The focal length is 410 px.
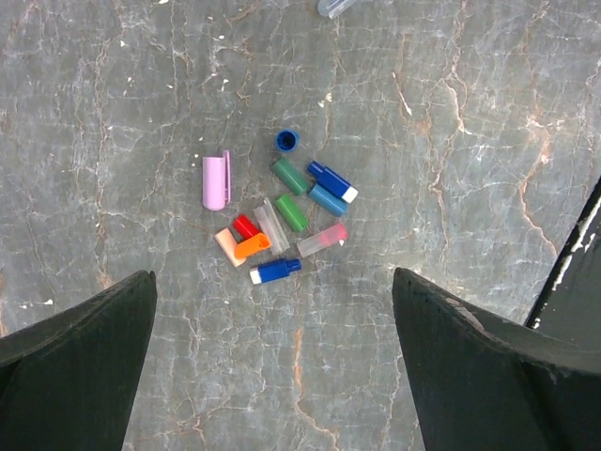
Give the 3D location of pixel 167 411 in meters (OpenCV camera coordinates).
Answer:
(-0.119, 0.166, 0.354)

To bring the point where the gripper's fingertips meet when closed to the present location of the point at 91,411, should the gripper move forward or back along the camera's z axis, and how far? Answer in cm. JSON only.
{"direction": "back", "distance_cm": 5.5}

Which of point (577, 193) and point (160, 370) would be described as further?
point (160, 370)

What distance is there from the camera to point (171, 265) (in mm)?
330

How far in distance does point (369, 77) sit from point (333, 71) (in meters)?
0.03

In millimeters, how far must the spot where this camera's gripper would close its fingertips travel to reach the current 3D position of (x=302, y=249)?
171

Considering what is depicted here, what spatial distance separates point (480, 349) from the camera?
0.280 ft

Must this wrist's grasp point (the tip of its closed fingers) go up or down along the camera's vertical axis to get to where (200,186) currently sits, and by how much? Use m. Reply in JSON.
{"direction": "up", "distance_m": 0.050}

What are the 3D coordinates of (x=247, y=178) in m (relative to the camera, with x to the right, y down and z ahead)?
(-0.042, -0.037, 0.316)

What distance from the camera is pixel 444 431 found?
10.4 centimetres

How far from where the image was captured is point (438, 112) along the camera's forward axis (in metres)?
0.30

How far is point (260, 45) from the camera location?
298 mm

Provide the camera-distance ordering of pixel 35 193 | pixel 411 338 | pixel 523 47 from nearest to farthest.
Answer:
pixel 411 338 < pixel 523 47 < pixel 35 193

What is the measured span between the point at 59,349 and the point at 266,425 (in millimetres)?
313

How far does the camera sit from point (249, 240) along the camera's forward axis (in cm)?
30.6

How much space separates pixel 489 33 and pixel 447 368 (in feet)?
0.90

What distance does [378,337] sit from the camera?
33.7 centimetres

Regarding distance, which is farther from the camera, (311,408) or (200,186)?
(311,408)

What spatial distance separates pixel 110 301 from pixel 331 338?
0.836ft

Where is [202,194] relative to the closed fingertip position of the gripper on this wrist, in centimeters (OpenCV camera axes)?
(-6.8, -4.4, 16.9)

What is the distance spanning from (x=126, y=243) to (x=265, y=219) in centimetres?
11.9

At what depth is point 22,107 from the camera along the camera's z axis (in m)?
0.31

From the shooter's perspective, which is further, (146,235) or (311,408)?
(311,408)

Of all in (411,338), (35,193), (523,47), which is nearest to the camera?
(411,338)

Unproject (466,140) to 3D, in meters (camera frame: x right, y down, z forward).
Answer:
(0.122, -0.063, 0.307)

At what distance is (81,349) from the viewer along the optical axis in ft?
0.29
